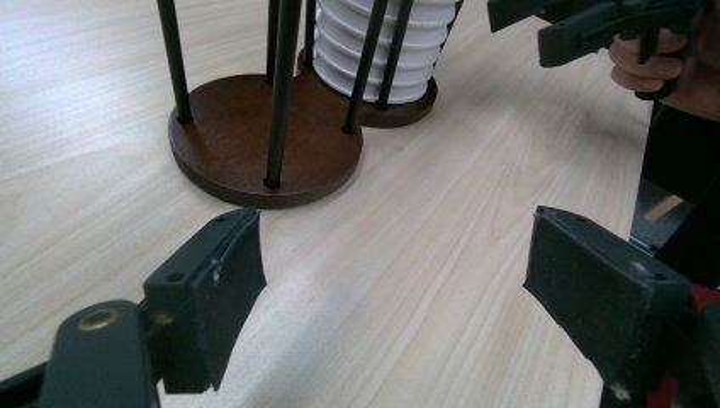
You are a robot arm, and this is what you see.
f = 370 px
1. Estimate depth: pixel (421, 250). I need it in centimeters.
18.9 cm.
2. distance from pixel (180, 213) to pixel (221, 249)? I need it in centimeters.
11.0 cm.
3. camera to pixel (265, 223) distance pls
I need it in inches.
7.1 in.
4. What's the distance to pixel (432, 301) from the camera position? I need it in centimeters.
17.1 cm.
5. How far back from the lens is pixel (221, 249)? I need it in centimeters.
7.7 cm.
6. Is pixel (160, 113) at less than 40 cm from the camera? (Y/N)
Y.
